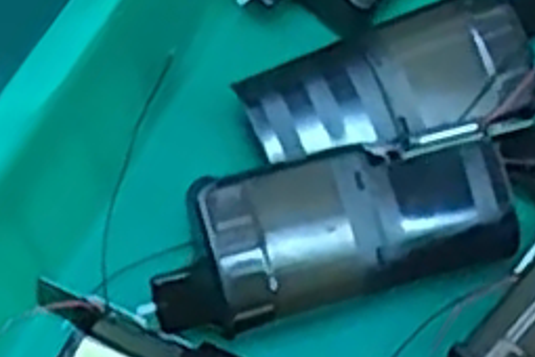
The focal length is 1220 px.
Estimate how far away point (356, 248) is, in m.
0.281
